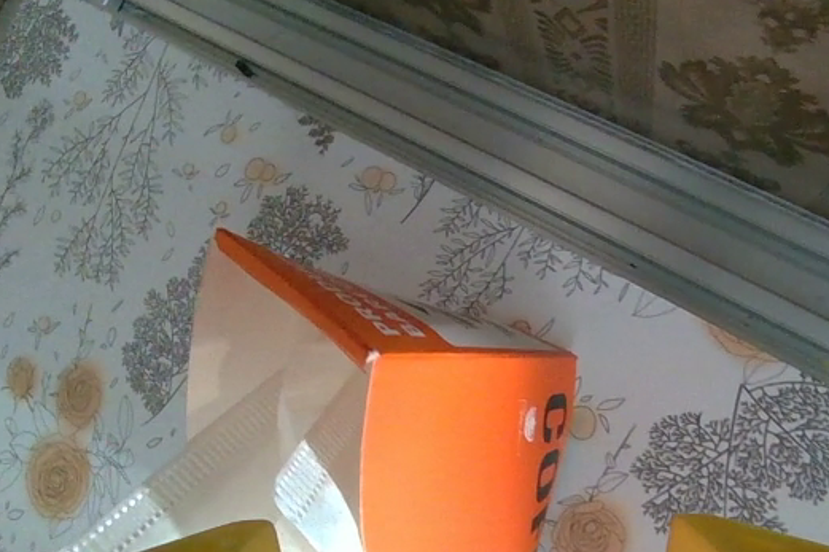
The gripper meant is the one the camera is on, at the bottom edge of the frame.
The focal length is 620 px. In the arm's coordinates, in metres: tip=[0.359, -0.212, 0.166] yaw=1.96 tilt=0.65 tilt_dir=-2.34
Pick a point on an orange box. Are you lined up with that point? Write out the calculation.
Orange box: pixel (447, 471)
Spot straight below the gripper: (582, 458)
Offset right in the picture ≈ -0.021 m
Offset up in the picture ≈ 0.006 m, after correcting for the viewing angle (in raw pixels, the point is below the landing spot)
Picture right, in the arm's axes = (cos(yaw), sin(yaw)) = (cos(1.96), sin(1.96)) = (-0.379, 0.925)
Picture up, in the arm's axes = (-sin(yaw), cos(yaw)) = (-0.925, -0.379)
Move = offset right × picture right + offset up × picture up = -0.021 × (-0.379, 0.925) + 0.006 × (-0.925, -0.379) = (0.002, -0.022) m
New position = tip + move = (0.359, -0.212) + (0.002, -0.022) = (0.361, -0.234) m
Length of the move = √(0.002² + (-0.022)²) = 0.022 m
Lined up (within 0.02 m)? 0.022 ≥ 0.02, so no
